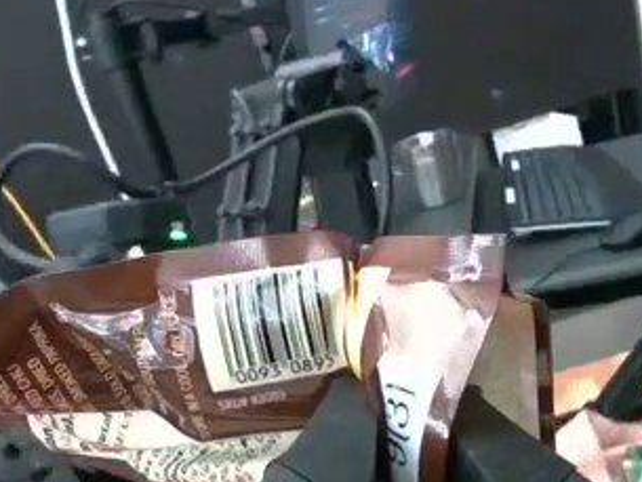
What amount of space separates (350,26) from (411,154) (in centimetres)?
21.4

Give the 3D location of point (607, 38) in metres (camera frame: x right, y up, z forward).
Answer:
(1.303, 0.915, 3.177)

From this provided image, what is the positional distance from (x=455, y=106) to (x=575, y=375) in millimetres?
2600

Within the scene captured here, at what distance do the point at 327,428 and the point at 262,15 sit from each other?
43.94 inches

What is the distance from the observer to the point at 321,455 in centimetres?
7.6

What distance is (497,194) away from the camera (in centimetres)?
115.2

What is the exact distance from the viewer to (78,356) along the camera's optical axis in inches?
4.82

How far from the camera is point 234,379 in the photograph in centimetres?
11.6

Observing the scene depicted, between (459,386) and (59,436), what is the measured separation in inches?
3.17

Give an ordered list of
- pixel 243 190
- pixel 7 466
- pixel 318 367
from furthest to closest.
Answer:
pixel 7 466 > pixel 243 190 > pixel 318 367

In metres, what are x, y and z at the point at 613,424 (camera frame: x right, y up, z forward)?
(0.256, -0.160, 0.583)

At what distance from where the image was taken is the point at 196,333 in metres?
0.116

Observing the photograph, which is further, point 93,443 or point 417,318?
point 93,443

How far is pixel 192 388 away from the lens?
0.386 ft

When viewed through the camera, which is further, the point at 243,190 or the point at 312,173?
the point at 312,173

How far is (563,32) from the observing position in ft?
10.338

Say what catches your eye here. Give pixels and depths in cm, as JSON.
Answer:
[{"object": "crinkled brown spice packet", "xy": [186, 367], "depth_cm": 11.7}]

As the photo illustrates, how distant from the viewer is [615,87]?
323.4 cm
